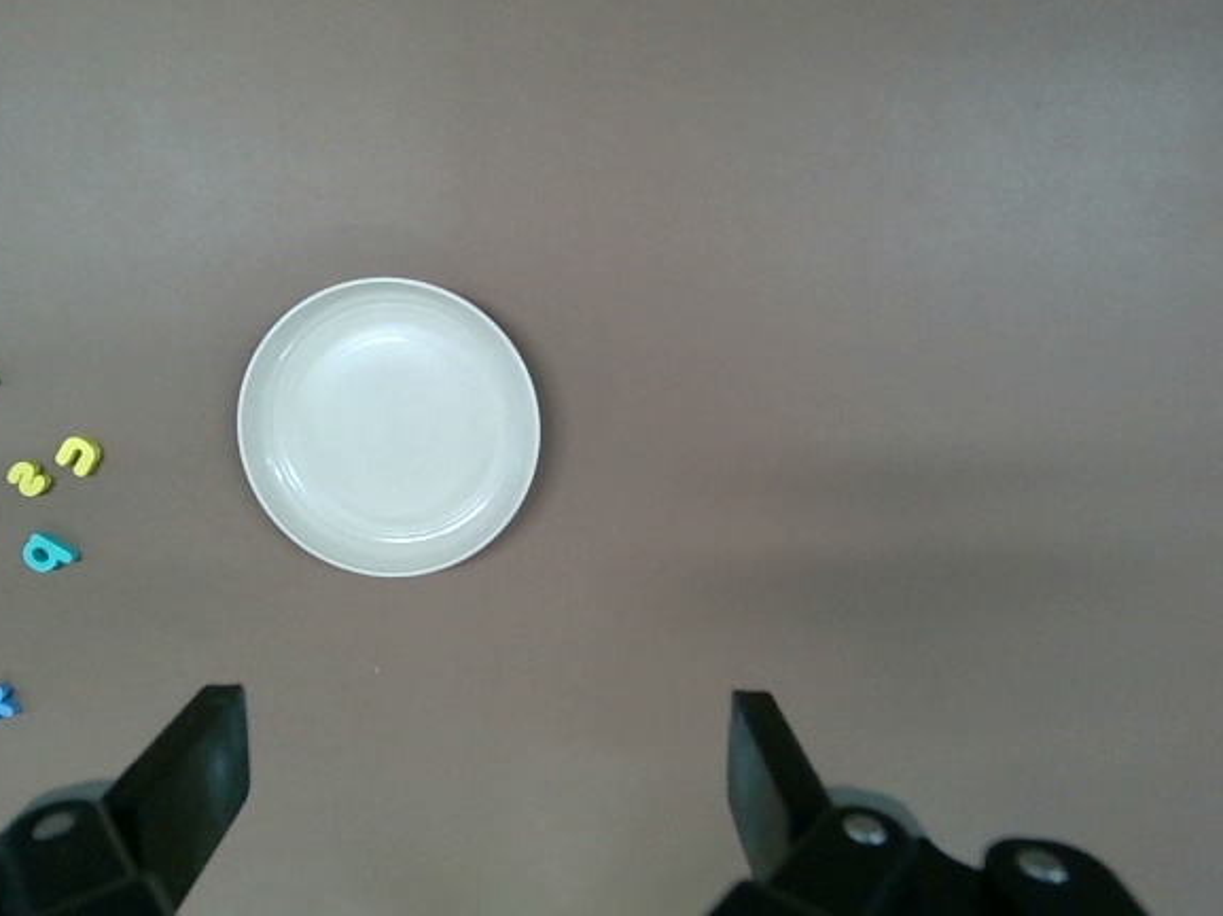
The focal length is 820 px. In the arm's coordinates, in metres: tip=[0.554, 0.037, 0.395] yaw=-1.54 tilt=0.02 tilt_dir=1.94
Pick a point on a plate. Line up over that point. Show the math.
Plate: pixel (386, 397)
Spot straight below the gripper: (539, 431)
Offset right in the picture ≈ -0.102 m
Offset up in the picture ≈ 0.021 m
Picture right, in the arm's axes = (cos(yaw), sin(yaw)) = (cos(-1.54), sin(-1.54)) = (0.031, -1.000)
Picture up, in the arm's axes = (-sin(yaw), cos(yaw)) = (1.000, 0.031)
Move = offset right × picture right + offset up × picture up = -0.102 × (0.031, -1.000) + 0.021 × (1.000, 0.031) = (0.018, 0.103) m
New position = tip + move = (0.554, 0.037) + (0.018, 0.103) = (0.572, 0.140) m
Distance to move = √(0.018² + 0.103²) = 0.105 m
Lined up to begin with (within 0.02 m)? 0.105 ≥ 0.02, so no
